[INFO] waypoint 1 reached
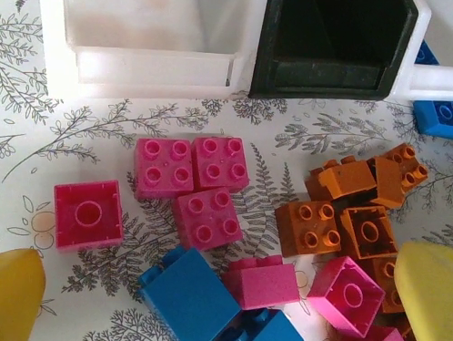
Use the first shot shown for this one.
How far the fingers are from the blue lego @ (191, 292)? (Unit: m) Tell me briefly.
Close to 0.087 m.

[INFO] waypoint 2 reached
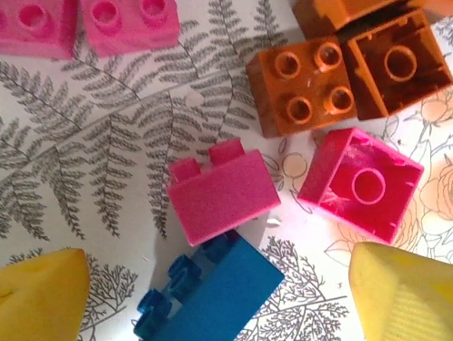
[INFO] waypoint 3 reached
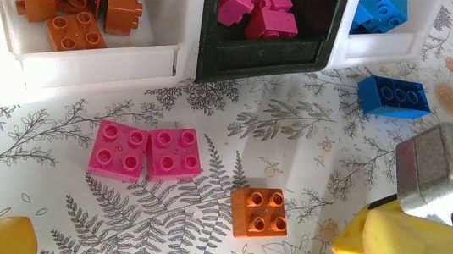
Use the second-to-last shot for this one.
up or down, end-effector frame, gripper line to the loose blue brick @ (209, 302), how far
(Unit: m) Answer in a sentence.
I'd say 0.020 m down.

